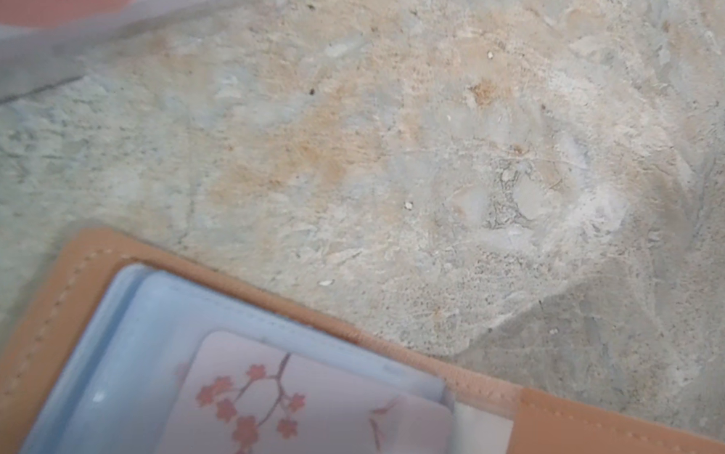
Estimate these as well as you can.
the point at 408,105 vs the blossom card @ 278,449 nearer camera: blossom card @ 278,449
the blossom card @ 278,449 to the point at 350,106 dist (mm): 71
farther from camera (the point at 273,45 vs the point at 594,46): point at 594,46
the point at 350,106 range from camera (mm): 119
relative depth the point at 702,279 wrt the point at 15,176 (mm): 45
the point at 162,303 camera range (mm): 101
